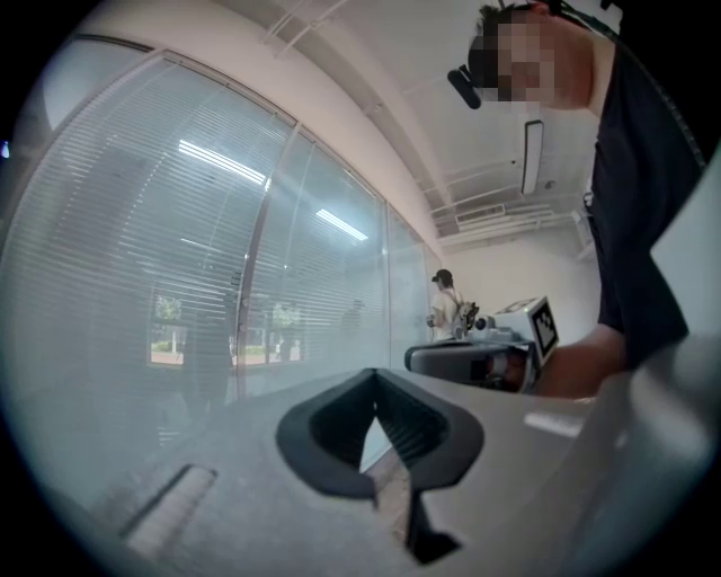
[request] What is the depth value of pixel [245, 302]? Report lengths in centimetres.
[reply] It's about 57.1 cm away.
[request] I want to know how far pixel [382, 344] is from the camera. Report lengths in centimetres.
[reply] Estimated at 126.8 cm.
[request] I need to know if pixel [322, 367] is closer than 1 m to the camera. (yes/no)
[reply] yes
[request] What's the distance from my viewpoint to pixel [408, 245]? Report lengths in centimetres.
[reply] The camera is 192.9 cm from pixel [408, 245].
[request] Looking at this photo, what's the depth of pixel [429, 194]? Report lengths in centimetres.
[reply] 278.8 cm.
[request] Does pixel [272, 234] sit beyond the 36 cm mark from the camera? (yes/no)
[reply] yes
